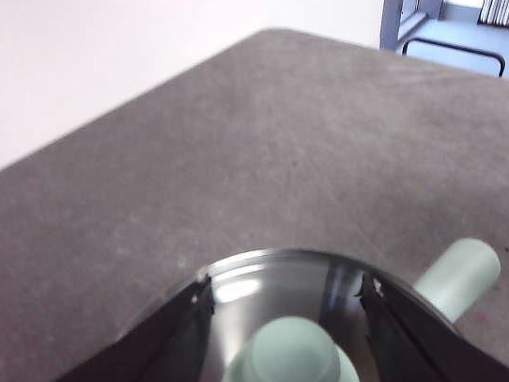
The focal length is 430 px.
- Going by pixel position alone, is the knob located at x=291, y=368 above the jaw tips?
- No.
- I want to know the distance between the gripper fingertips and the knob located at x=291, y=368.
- It's 3.0 cm.
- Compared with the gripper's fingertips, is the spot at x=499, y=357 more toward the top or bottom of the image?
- The spot at x=499, y=357 is closer to the bottom edge than the gripper's fingertips.
